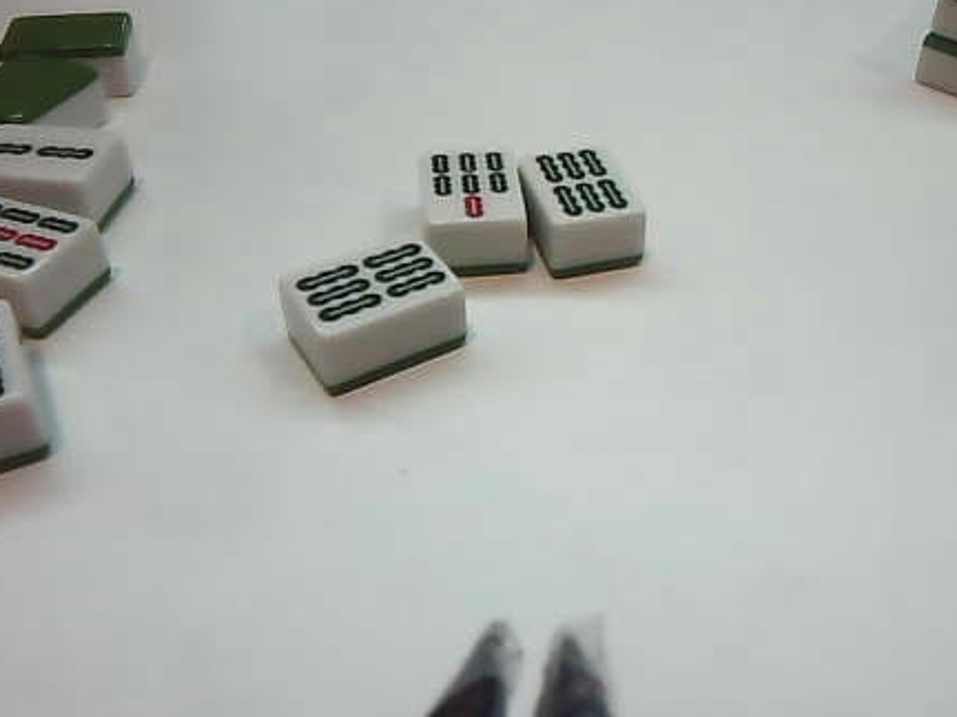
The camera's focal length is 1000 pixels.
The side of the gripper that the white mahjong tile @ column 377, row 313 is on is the left.
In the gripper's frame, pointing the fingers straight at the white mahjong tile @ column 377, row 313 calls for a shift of 6.1 cm left and 6.5 cm down.
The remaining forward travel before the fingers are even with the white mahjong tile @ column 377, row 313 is 17.4 cm.
